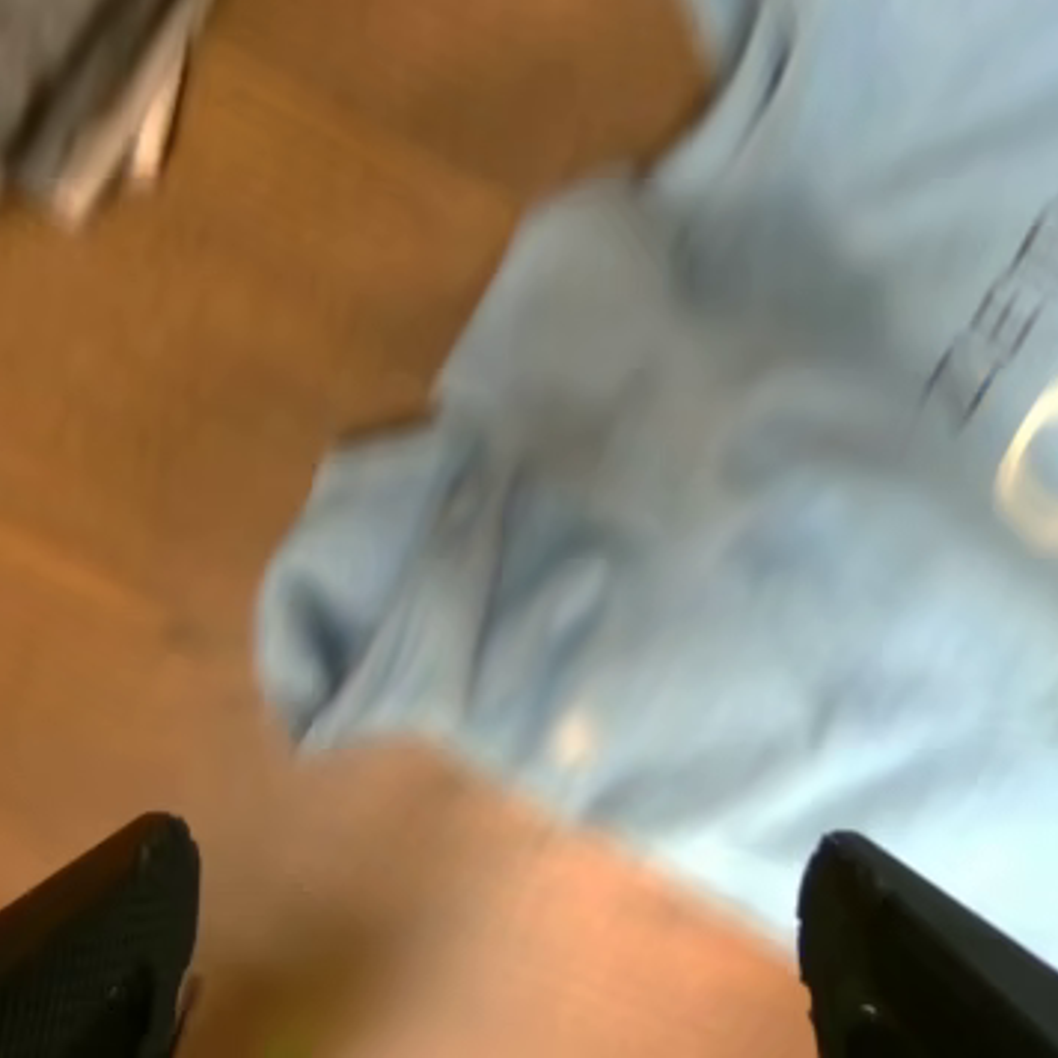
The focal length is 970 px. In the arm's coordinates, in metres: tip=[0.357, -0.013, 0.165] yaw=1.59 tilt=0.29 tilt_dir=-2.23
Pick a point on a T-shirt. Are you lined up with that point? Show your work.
T-shirt: at (901, 527)
Where the gripper would land: (650, 484)
Gap right in the picture ≈ 0.064 m
Gap up in the picture ≈ -0.006 m
Picture right, in the arm's axes = (cos(yaw), sin(yaw)) = (cos(1.59), sin(1.59)) = (-0.019, 1.000)
Picture up, in the arm's axes = (-sin(yaw), cos(yaw)) = (-1.000, -0.019)
Move = gap right × picture right + gap up × picture up = 0.064 × (-0.019, 1.000) + (-0.006) × (-1.000, -0.019) = (0.005, 0.064) m
Goal = tip + move = (0.357, -0.013) + (0.005, 0.064) = (0.362, 0.051) m
Length of the move = √(0.005² + 0.064²) = 0.064 m
Lined up (within 0.02 m)? 0.064 ≥ 0.02, so no
